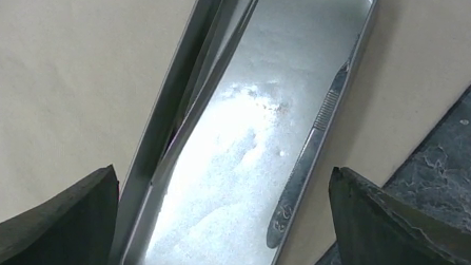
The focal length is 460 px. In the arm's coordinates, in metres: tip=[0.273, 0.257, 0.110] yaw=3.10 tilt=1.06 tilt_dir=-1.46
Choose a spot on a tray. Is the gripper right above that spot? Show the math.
Tray: pixel (283, 12)
Where the gripper would land: (272, 184)
Offset right in the image ≈ 0.008 m
Offset up in the image ≈ 0.094 m
Image right, in the arm's axes = (cos(yaw), sin(yaw)) = (cos(3.10), sin(3.10)) = (-0.999, 0.042)
Image up, in the arm's axes = (-sin(yaw), cos(yaw)) = (-0.042, -0.999)
Move = offset right × image right + offset up × image up = 0.008 × (-0.999, 0.042) + 0.094 × (-0.042, -0.999) = (-0.012, -0.094) m
Goal = tip + move = (0.273, 0.257) + (-0.012, -0.094) = (0.261, 0.163) m
Distance to move = √((-0.012)² + (-0.094)²) = 0.095 m
Lined up (within 0.02 m)? 0.095 ≥ 0.02, so no
